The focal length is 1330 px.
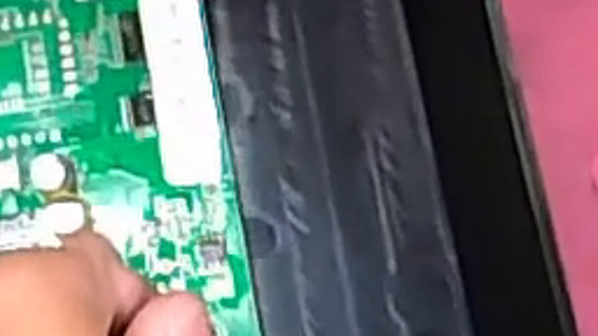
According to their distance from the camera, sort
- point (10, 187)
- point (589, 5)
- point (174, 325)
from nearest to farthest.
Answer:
point (174, 325) < point (10, 187) < point (589, 5)

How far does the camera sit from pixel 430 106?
0.249 metres

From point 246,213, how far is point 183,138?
1.8cm

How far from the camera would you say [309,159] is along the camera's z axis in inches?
9.59

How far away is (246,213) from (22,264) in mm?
75

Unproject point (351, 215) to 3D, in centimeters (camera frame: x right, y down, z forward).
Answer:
(1.0, 0.9, 24.2)

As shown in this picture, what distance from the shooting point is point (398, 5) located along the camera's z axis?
0.252 metres

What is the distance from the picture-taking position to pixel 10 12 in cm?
24.2

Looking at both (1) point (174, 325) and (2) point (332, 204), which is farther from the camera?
(2) point (332, 204)

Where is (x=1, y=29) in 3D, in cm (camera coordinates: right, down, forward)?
(-5.4, -2.5, 24.1)

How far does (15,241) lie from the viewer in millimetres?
229

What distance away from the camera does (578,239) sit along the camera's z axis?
24.5cm

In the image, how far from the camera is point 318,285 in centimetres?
23.7

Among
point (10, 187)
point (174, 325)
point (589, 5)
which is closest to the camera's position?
point (174, 325)

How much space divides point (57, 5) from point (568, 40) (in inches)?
3.81

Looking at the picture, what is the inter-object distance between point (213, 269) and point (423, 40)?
0.199ft

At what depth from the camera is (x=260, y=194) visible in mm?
240

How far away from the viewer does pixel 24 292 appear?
0.164m

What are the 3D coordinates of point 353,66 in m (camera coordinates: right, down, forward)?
(0.010, -0.019, 0.249)

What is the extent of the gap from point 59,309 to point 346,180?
0.090 metres

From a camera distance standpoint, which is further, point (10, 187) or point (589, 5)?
point (589, 5)

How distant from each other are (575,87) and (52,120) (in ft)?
0.321
